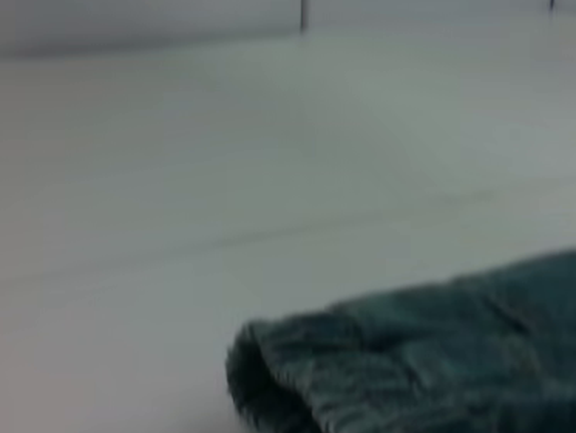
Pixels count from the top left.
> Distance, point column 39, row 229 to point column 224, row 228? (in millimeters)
106 mm
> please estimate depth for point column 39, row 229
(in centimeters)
About 53.3 cm.
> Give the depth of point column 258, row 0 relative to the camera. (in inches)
That's 43.4 in.
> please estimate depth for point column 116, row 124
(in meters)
Close to 0.748 m.
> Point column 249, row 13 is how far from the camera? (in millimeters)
It's about 1102 mm away.
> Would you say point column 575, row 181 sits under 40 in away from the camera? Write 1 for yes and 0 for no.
1
